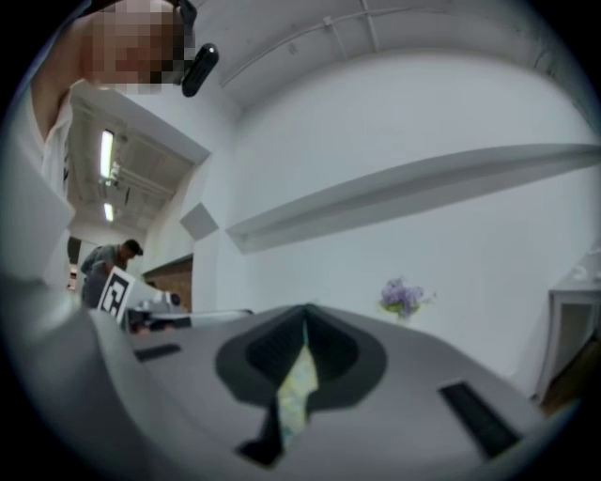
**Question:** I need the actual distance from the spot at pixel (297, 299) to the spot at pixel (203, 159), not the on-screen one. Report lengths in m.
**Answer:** approximately 1.352 m

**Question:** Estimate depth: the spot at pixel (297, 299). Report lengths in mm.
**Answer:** approximately 689 mm

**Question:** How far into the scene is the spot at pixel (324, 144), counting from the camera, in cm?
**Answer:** approximately 64.2 cm

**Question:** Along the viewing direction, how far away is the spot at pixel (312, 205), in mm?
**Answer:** approximately 705 mm

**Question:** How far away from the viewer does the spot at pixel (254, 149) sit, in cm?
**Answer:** approximately 94.3 cm

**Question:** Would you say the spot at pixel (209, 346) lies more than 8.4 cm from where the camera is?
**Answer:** no

